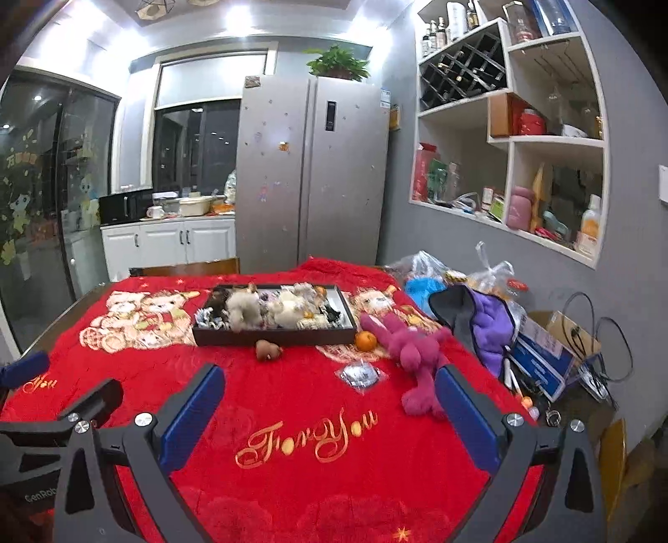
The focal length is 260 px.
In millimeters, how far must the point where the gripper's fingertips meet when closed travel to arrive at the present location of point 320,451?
212

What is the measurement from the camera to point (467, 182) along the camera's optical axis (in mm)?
972

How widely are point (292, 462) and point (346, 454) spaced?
0.215 feet

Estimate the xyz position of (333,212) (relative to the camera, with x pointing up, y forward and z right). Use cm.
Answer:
(45.0, 147.7, 2.9)

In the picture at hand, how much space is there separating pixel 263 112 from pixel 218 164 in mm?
1019

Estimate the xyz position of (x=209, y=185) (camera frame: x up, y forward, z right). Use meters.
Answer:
(0.932, 2.008, -1.080)

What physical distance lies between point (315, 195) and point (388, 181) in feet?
1.589

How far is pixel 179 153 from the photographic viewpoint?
72.58 inches

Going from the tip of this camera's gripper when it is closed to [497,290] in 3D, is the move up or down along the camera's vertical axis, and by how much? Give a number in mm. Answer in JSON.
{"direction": "up", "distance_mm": 30}

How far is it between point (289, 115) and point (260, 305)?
4.064ft

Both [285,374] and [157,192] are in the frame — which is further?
[157,192]

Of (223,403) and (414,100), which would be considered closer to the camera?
(223,403)

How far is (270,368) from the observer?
15.83 inches

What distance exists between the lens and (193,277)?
717mm

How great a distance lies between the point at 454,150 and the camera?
1.125 metres

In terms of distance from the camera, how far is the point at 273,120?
3.921 ft

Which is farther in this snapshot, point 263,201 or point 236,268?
point 263,201

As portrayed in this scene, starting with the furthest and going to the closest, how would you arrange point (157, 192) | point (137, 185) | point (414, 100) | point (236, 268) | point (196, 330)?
1. point (157, 192)
2. point (137, 185)
3. point (414, 100)
4. point (236, 268)
5. point (196, 330)

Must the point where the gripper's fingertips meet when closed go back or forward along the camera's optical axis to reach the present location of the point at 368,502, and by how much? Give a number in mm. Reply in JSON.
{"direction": "forward", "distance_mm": 73}

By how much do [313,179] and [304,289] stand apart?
1.036 m

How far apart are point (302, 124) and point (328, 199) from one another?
47.8 centimetres

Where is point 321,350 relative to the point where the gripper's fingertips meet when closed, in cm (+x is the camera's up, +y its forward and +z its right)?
(-7.6, 33.1, -1.5)

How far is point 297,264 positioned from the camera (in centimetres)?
157.3

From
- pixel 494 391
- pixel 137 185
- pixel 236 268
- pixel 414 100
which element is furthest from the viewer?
pixel 137 185

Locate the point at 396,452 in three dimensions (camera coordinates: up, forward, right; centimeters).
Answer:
(-20.4, 26.4, 8.4)

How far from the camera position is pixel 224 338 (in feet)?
1.430

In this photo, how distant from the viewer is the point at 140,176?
5.637 feet
